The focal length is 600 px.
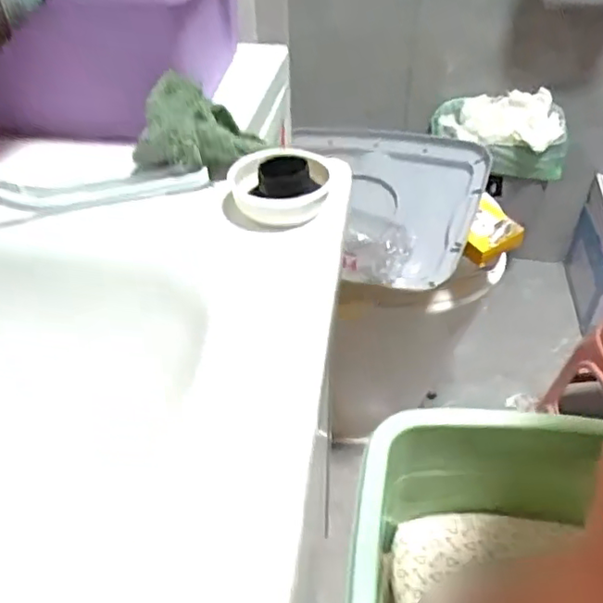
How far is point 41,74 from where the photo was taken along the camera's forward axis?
0.449 meters

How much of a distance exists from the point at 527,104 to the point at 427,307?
68.1 cm

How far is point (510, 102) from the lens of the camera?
1339mm

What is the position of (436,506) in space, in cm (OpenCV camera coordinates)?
(12.3, 18.7, 54.9)

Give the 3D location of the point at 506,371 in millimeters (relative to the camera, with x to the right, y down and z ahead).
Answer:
(470, 162, 1382)

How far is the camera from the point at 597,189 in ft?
4.844

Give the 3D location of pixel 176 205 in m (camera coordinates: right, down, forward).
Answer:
(-0.089, -0.068, 0.429)

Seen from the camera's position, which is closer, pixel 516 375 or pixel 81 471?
pixel 81 471

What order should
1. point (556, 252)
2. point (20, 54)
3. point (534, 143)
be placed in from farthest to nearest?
point (556, 252), point (534, 143), point (20, 54)

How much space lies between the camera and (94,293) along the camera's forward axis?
1.413 ft

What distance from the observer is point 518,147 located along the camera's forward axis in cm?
127.7

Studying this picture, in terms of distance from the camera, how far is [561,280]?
1.547m

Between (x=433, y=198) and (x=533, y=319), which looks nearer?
(x=433, y=198)

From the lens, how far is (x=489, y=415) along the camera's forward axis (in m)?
0.475

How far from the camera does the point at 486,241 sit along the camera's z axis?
833mm

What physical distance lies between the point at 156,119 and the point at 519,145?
1.051 m

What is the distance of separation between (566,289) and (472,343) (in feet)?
1.012

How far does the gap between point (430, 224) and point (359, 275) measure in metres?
0.194

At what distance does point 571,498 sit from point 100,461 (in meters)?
0.388

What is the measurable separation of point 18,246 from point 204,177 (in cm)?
13.2

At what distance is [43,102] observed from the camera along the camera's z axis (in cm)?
47.0

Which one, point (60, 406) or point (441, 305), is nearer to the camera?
point (60, 406)

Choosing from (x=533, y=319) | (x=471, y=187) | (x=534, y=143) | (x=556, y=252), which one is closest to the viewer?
(x=471, y=187)
